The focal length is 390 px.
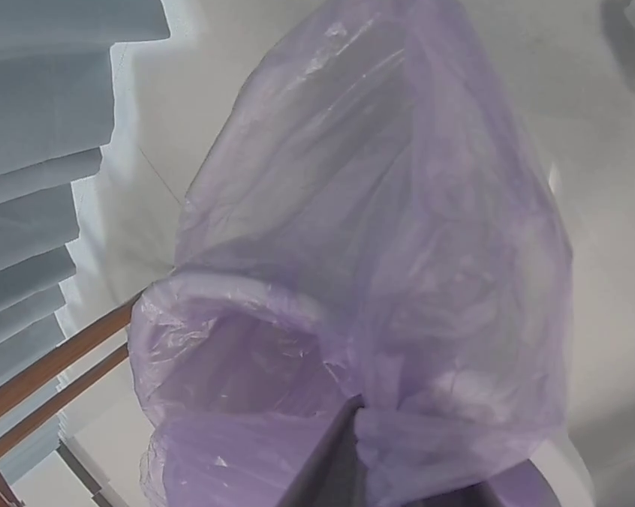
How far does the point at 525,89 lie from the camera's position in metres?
0.247

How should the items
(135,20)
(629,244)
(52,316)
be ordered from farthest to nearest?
(52,316) > (135,20) > (629,244)

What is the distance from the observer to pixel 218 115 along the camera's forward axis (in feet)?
1.366

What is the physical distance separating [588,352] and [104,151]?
2.270 feet

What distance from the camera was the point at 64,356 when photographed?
1.436 feet

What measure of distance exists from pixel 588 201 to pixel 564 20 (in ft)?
0.471

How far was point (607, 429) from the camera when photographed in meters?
0.326

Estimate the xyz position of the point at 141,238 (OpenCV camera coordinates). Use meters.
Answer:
(-0.282, -0.018, 0.608)

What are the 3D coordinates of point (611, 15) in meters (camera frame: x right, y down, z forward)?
(0.203, -0.165, 0.189)

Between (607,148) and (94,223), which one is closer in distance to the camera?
(607,148)

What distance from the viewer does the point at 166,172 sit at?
1.663 ft

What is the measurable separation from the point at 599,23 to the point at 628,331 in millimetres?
266

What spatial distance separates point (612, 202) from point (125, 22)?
47.0 cm

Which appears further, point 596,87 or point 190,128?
point 190,128

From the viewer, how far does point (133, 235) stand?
2.024 ft

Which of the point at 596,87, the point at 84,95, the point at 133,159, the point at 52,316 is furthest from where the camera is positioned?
the point at 52,316

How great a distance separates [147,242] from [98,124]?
201 mm

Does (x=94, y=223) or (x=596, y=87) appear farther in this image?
(x=94, y=223)

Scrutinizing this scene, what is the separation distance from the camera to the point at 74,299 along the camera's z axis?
0.904m

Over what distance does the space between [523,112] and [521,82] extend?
0.078 ft

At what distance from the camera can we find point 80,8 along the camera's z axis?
28.7cm

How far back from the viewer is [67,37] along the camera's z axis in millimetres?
290

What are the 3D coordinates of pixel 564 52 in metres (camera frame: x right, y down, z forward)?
(0.177, -0.144, 0.220)
